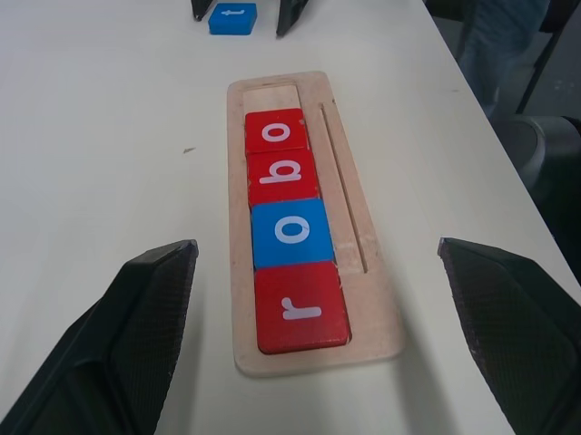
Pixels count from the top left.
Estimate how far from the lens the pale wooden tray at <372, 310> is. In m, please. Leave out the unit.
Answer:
0.120
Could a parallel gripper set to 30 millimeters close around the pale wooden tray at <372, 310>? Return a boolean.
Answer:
false
